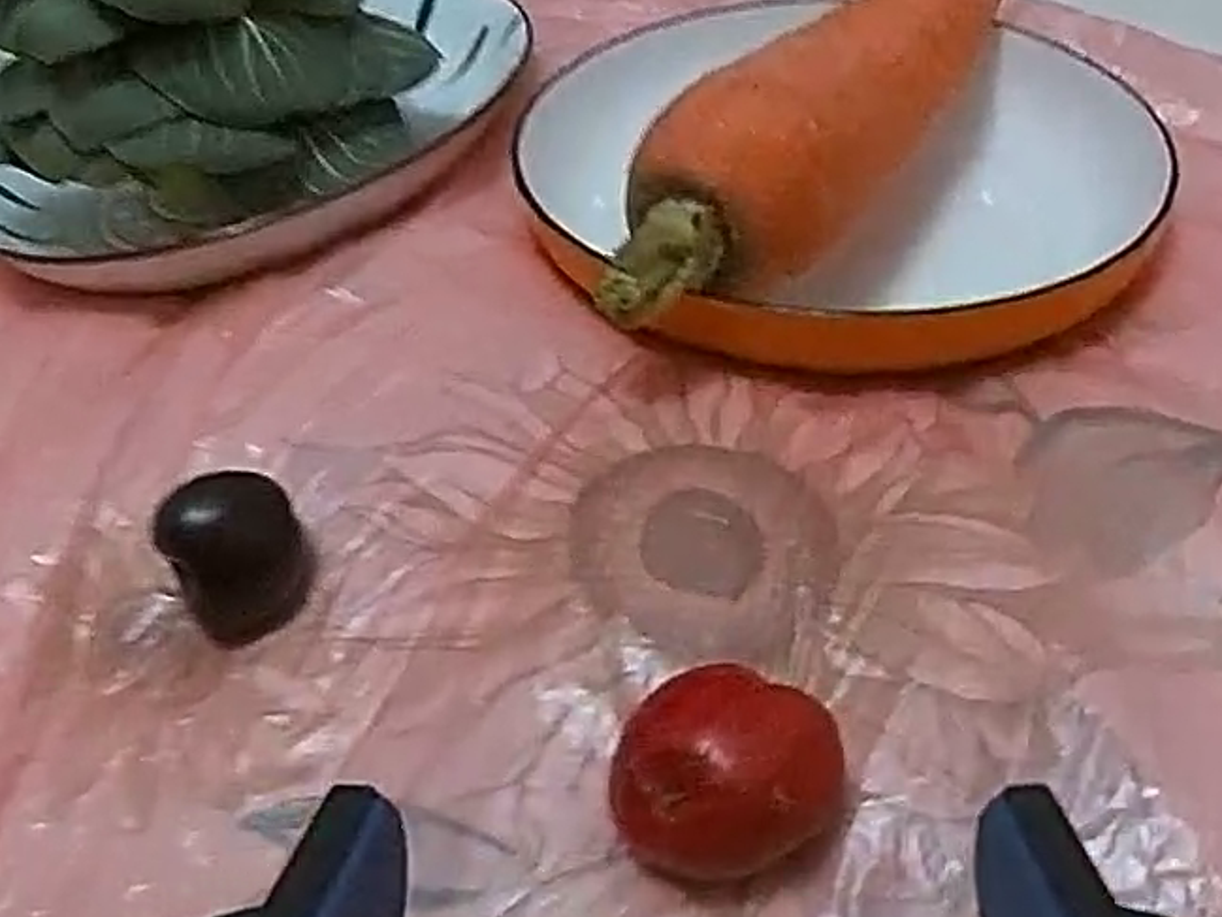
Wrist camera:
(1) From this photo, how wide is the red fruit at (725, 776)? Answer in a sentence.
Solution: The true width of the red fruit at (725, 776) is 3.4 centimeters.
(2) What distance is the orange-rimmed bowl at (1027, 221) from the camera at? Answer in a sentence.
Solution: The range from the camera to the orange-rimmed bowl at (1027, 221) is 26.9 centimeters.
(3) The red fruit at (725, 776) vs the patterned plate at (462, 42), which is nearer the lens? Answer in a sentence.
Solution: Of the red fruit at (725, 776) and the patterned plate at (462, 42), the one in front from the camera's view is the red fruit.
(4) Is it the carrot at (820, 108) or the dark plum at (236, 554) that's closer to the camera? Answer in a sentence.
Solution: Comparing the carrot at (820, 108) with the dark plum at (236, 554), the nearer to the camera is the dark plum.
